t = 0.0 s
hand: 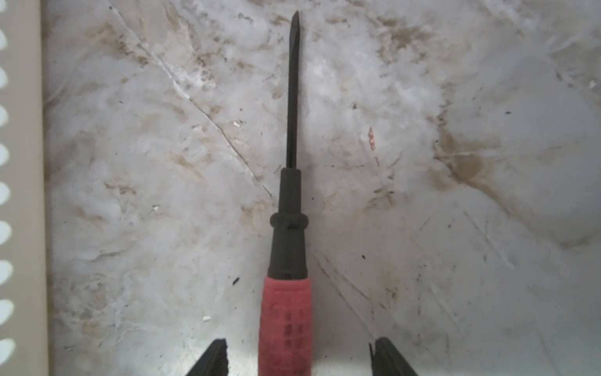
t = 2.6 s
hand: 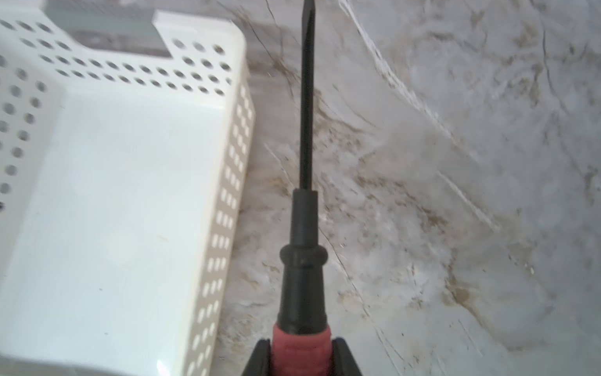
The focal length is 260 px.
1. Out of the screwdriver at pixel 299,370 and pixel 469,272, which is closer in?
The screwdriver at pixel 299,370.
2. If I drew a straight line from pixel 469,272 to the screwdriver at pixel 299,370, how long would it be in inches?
Approx. 7.8 inches.
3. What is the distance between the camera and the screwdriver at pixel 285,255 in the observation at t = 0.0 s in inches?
Approx. 4.0 inches.
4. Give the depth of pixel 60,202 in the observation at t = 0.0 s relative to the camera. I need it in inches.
Approx. 5.0 inches.
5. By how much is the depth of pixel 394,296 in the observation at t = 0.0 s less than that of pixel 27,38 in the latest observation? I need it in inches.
3.8 inches.
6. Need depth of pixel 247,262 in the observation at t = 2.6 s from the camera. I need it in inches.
Approx. 8.7 inches.
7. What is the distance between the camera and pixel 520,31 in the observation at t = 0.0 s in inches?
Approx. 4.5 inches.
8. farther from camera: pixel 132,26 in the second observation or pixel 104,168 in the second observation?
Pixel 104,168 in the second observation.
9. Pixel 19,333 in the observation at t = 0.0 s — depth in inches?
Approx. 4.2 inches.
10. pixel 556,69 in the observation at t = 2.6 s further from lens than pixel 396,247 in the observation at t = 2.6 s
Yes.
